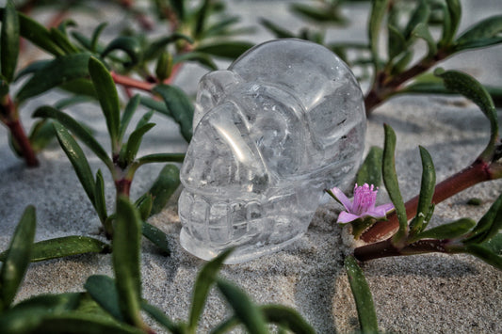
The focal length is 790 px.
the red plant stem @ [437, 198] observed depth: 17.6 centimetres
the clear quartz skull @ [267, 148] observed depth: 16.1 centimetres
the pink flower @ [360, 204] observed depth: 16.5 centimetres
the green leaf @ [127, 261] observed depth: 13.2 centimetres
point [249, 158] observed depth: 15.8 centimetres
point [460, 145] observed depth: 22.1 centimetres
